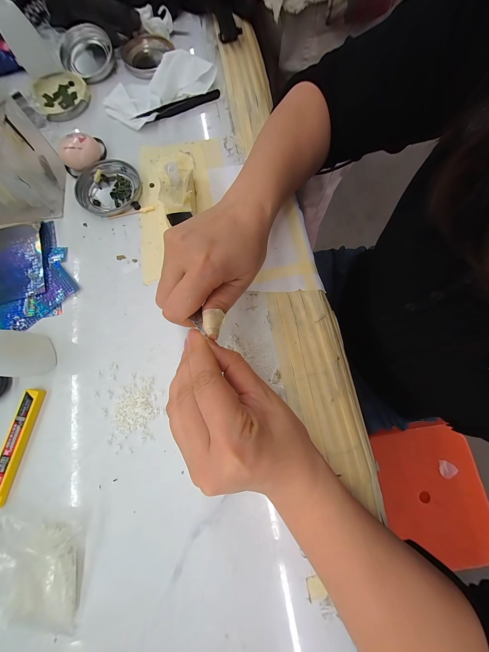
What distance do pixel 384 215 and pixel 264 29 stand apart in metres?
1.067

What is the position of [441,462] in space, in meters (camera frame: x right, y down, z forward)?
(0.439, 0.305, 0.466)

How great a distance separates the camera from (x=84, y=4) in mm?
287

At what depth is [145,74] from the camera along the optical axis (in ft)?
1.020

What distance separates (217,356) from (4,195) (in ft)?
1.010

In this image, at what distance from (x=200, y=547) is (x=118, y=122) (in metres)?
0.514

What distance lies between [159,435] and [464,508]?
2.040 ft

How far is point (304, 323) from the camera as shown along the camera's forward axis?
0.731 ft

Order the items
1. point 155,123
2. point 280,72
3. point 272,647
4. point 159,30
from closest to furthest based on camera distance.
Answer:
point 272,647, point 155,123, point 159,30, point 280,72

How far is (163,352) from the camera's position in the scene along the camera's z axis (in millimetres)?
225

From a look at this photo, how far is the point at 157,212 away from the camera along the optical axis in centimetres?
26.3

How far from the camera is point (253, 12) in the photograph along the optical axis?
13.24 inches

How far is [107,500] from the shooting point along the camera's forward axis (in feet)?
0.639

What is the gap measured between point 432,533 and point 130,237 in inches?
29.30

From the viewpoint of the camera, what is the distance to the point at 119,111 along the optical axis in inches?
11.63

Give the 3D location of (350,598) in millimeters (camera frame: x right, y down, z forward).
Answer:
(69, 176, 136)

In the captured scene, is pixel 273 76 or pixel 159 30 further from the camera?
pixel 273 76

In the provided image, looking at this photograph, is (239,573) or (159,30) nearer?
(239,573)

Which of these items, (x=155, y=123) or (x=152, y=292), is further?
(x=155, y=123)

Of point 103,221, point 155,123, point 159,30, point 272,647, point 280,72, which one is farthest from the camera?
point 280,72

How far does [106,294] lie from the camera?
0.784 feet

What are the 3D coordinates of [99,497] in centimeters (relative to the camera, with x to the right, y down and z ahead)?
(-13.5, 16.0, 19.5)

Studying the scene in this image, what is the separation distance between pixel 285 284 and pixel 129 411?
21.1 centimetres
